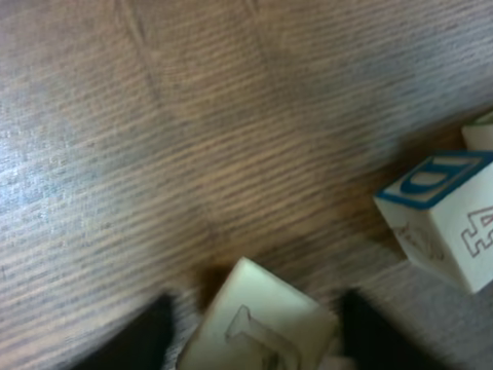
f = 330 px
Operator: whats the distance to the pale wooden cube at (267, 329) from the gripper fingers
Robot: Around 0.4 in, I'd say.
